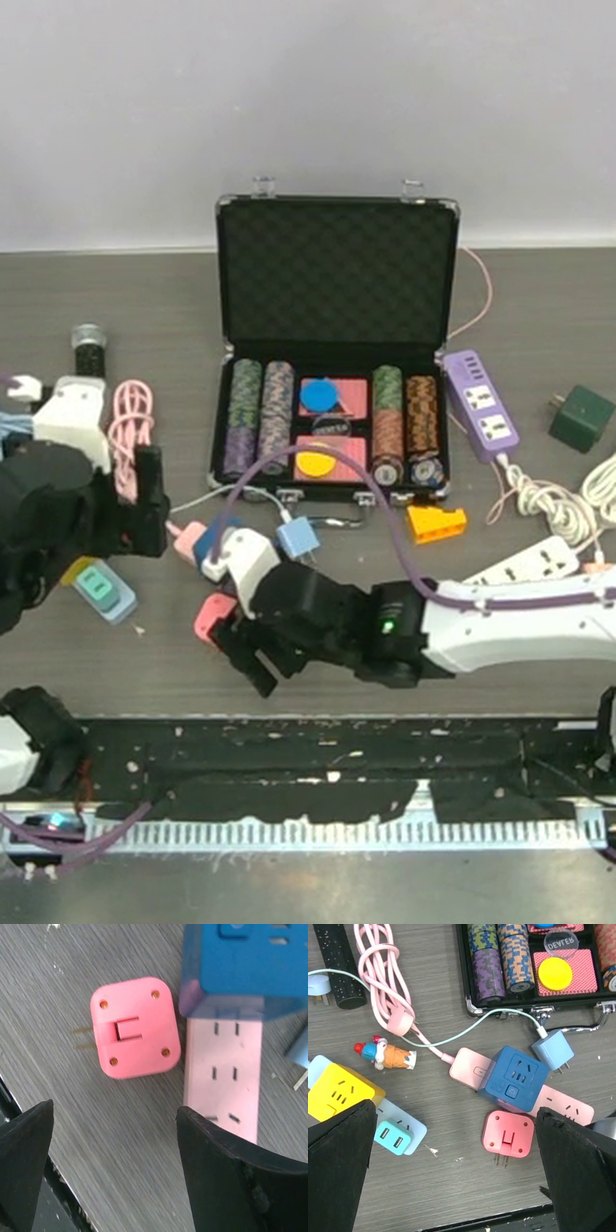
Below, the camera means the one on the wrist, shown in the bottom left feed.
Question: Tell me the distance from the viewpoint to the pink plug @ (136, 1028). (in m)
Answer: 0.189 m

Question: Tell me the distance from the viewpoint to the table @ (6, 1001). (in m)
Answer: 0.212 m

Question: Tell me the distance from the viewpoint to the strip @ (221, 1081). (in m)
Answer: 0.174 m

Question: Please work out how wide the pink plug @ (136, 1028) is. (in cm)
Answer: 5.6 cm

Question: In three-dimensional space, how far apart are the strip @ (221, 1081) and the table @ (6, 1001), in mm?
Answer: 167 mm

